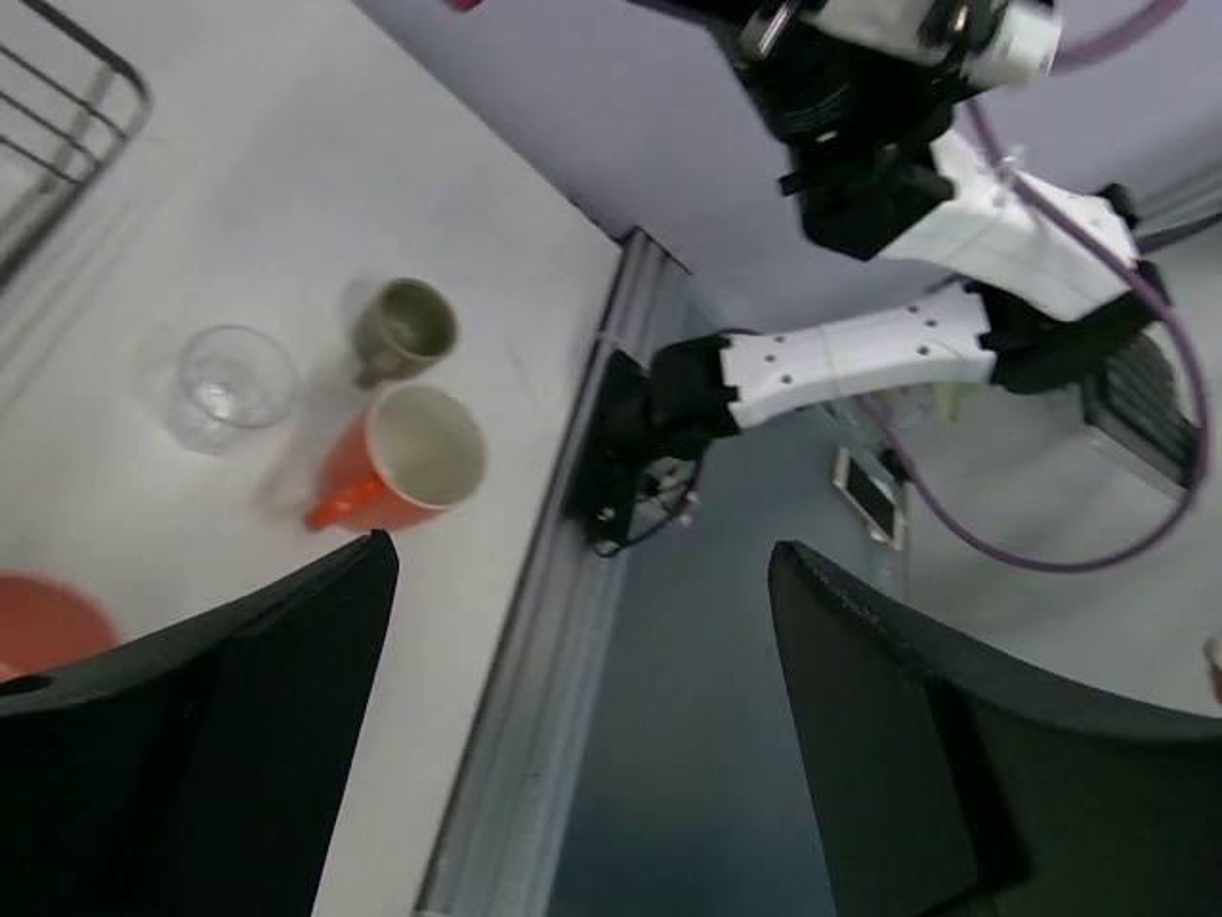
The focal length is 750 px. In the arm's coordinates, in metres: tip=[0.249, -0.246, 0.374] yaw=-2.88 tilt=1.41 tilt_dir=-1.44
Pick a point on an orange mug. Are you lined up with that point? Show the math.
Orange mug: pixel (409, 459)
Going straight down, the gripper lands at: (169, 733)
Error right in the picture ≈ 0.089 m
Error up in the picture ≈ 0.179 m
Picture right, in the arm's axes = (cos(yaw), sin(yaw)) = (cos(-2.88), sin(-2.88)) = (-0.966, -0.259)
Picture up, in the arm's axes = (-sin(yaw), cos(yaw)) = (0.259, -0.966)
Move = error right * picture right + error up * picture up = 0.089 * (-0.966, -0.259) + 0.179 * (0.259, -0.966) = (-0.040, -0.196) m
New position = tip + move = (0.249, -0.246) + (-0.040, -0.196) = (0.209, -0.442) m
Distance to move = sqrt((-0.040)^2 + (-0.196)^2) = 0.200 m
Lined up (within 0.02 m)? 0.200 >= 0.02, so no
